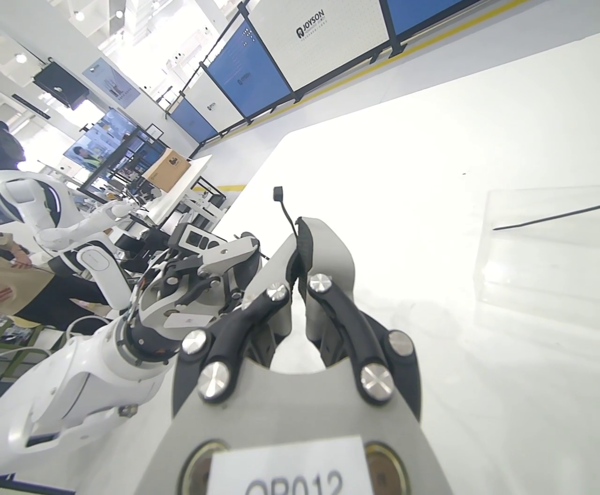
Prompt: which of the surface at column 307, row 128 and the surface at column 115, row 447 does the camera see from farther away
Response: The surface at column 307, row 128.

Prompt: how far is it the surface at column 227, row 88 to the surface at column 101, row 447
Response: Around 374.6 centimetres, point to point.

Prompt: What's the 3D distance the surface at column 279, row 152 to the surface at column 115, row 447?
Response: 73.3 centimetres or so.

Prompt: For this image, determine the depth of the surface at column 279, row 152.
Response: 63.8 centimetres or so.

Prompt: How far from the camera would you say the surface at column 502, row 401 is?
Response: The surface at column 502, row 401 sits about 14.9 centimetres away.

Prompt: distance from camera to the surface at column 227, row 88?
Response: The depth is 303.9 centimetres.

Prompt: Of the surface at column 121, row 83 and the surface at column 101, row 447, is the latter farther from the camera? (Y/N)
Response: N

